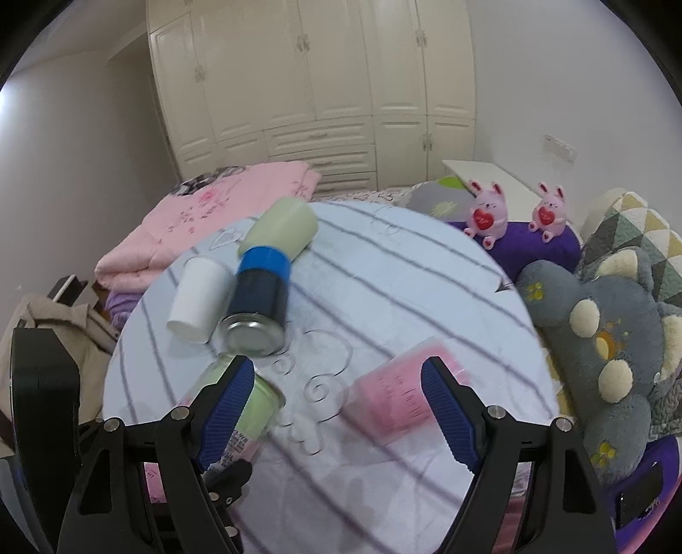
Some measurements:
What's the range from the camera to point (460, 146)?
approx. 1.608m

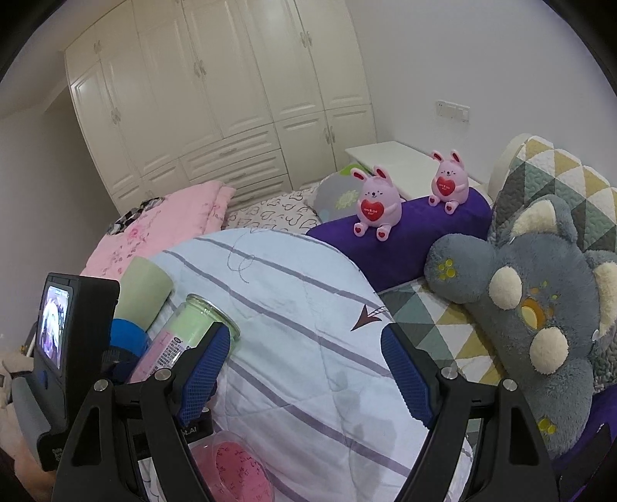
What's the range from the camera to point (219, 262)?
approx. 0.348m

